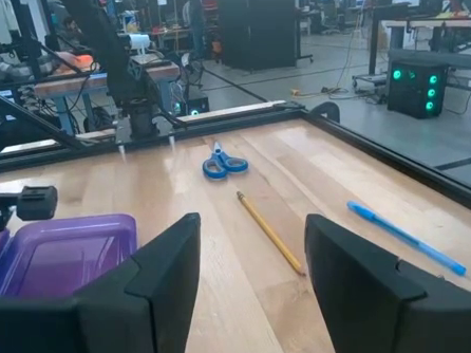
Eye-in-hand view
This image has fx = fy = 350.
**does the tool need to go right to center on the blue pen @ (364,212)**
Yep

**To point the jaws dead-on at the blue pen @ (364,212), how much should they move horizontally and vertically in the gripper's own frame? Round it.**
Right: 16 centimeters / down: 13 centimeters

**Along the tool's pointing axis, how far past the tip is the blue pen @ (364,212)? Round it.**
27 centimeters

